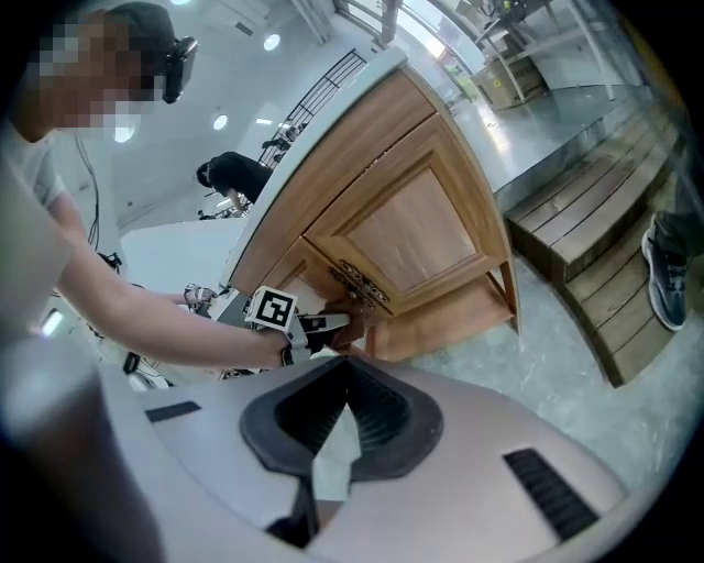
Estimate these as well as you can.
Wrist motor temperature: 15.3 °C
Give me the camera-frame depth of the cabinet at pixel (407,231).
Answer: 0.249 metres
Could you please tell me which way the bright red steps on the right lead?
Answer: The steps on the right are actually brown wood rather than bright red, and they lead up to a raised floor.
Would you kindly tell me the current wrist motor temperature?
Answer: It is 15.3 °C.
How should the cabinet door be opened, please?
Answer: Please grip it by its ornate handle and pull gently, keeping clear of the person's hand nearby.
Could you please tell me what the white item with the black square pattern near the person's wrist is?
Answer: It is a square visual marker, of the kind used for tracking.
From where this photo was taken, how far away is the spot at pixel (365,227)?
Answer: 0.254 metres
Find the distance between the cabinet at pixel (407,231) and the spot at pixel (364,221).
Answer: 0.069 metres
